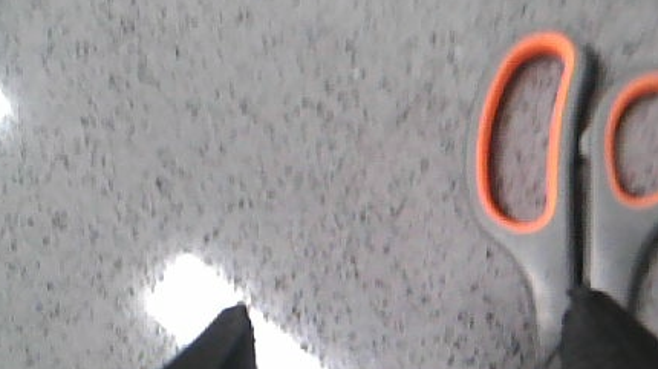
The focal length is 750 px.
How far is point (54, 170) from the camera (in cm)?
26.8
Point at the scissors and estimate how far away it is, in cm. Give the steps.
Pixel: (620, 222)
Opposite edges: (472, 124), (654, 241)
Size in the image = √((654 - 472)² + (241 - 124)²) = 216 px
Real size ≈ 6.4 cm
Depth = focal length × real size / size in the image = 750 × 6.4 / 216 = 22.2 cm
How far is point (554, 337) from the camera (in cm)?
20.9
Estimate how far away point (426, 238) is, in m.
0.234
